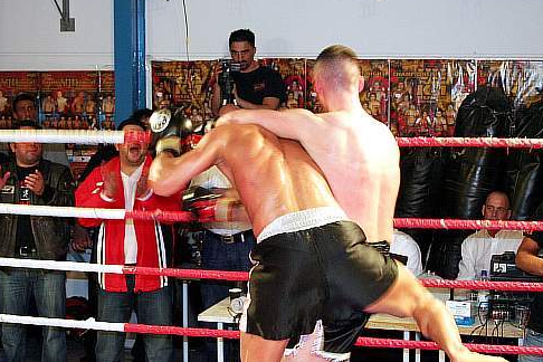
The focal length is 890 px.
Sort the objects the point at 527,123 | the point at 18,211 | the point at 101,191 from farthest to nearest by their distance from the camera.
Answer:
the point at 527,123 → the point at 101,191 → the point at 18,211

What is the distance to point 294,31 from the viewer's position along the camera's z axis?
6009 millimetres

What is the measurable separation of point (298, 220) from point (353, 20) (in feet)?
12.9

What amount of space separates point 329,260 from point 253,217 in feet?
0.76

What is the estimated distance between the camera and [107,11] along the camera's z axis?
247 inches

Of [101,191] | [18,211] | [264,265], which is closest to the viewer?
[264,265]

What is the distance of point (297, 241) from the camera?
7.19 feet

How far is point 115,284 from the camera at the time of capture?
4328 millimetres

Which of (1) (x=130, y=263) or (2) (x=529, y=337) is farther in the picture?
(1) (x=130, y=263)

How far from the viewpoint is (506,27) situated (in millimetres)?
5736

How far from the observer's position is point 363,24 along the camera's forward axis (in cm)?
592

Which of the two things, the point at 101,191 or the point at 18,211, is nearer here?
the point at 18,211

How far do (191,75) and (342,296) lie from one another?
4165 millimetres

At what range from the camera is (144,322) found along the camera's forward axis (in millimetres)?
4506

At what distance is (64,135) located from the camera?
271 centimetres

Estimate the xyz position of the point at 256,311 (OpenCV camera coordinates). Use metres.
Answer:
(-0.04, 0.32, 2.21)

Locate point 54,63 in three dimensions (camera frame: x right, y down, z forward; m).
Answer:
(-1.56, -0.85, 6.41)

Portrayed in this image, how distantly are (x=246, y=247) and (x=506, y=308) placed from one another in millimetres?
1467

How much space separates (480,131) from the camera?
17.2 feet

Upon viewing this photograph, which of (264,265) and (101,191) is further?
(101,191)

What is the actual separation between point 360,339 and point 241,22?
12.4 ft

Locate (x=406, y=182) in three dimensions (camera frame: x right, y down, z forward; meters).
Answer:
(0.81, 0.01, 5.34)

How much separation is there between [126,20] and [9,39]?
3.25ft
